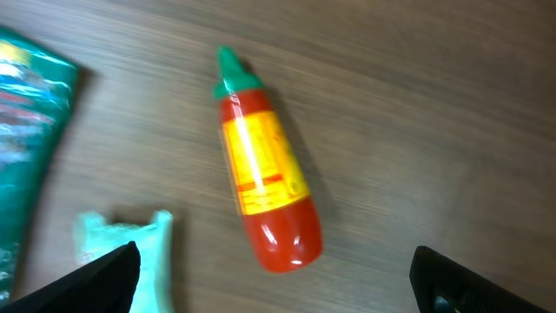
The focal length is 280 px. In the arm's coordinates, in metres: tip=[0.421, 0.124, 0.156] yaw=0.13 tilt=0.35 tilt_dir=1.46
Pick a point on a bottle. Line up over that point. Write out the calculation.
Bottle: pixel (276, 209)
Spot straight below the gripper: (261, 186)
Error right in the image ≈ 0.012 m
Error up in the image ≈ -0.018 m
Image right, in the arm's axes = (cos(yaw), sin(yaw)) = (cos(0.13), sin(0.13)) = (0.992, 0.130)
Image up, in the arm's axes = (-sin(yaw), cos(yaw)) = (-0.130, 0.992)
Move = error right × image right + error up × image up = 0.012 × (0.992, 0.130) + (-0.018) × (-0.130, 0.992) = (0.014, -0.016) m
Target = tip + move = (0.421, 0.124) + (0.014, -0.016) = (0.435, 0.108) m
Length of the move = √(0.014² + (-0.016)²) = 0.021 m
Lined up before the move (within 0.02 m)? 0.021 ≥ 0.02, so no
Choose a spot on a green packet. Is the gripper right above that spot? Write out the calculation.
Green packet: pixel (37, 73)
Spot straight below the gripper: (261, 186)
Error right in the image ≈ -0.186 m
Error up in the image ≈ 0.091 m
Image right, in the arm's axes = (cos(yaw), sin(yaw)) = (cos(0.13), sin(0.13)) = (0.992, 0.130)
Image up, in the arm's axes = (-sin(yaw), cos(yaw)) = (-0.130, 0.992)
Move = error right × image right + error up × image up = -0.186 × (0.992, 0.130) + 0.091 × (-0.130, 0.992) = (-0.196, 0.066) m
Target = tip + move = (0.421, 0.124) + (-0.196, 0.066) = (0.225, 0.190) m
Length of the move = √((-0.196)² + 0.066²) = 0.207 m
Lined up (within 0.02 m)? 0.207 ≥ 0.02, so no
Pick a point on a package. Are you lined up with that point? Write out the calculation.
Package: pixel (101, 236)
Spot straight below the gripper: (261, 186)
Error right in the image ≈ -0.136 m
Error up in the image ≈ -0.047 m
Image right, in the arm's axes = (cos(yaw), sin(yaw)) = (cos(0.13), sin(0.13)) = (0.992, 0.130)
Image up, in the arm's axes = (-sin(yaw), cos(yaw)) = (-0.130, 0.992)
Move = error right × image right + error up × image up = -0.136 × (0.992, 0.130) + (-0.047) × (-0.130, 0.992) = (-0.129, -0.064) m
Target = tip + move = (0.421, 0.124) + (-0.129, -0.064) = (0.292, 0.060) m
Length of the move = √((-0.129)² + (-0.064)²) = 0.144 m
Lined up (within 0.02 m)? 0.144 ≥ 0.02, so no
